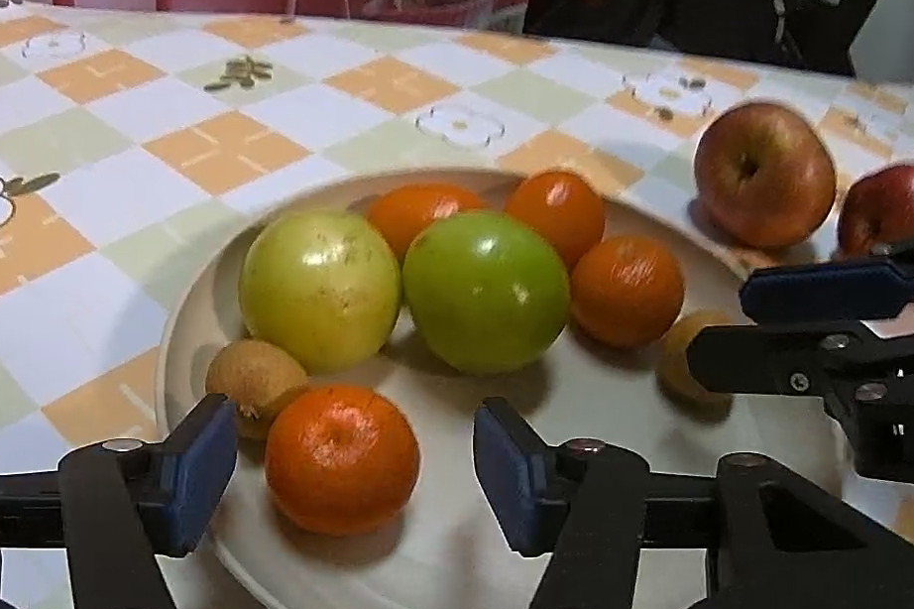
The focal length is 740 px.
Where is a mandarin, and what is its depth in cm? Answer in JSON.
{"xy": [342, 460], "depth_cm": 15.8}
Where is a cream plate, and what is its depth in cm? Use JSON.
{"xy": [188, 321], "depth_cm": 19.9}
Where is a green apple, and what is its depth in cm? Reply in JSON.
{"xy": [486, 292], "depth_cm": 19.2}
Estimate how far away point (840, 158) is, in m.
0.371
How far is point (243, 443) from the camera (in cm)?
18.3
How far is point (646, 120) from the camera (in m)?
0.381
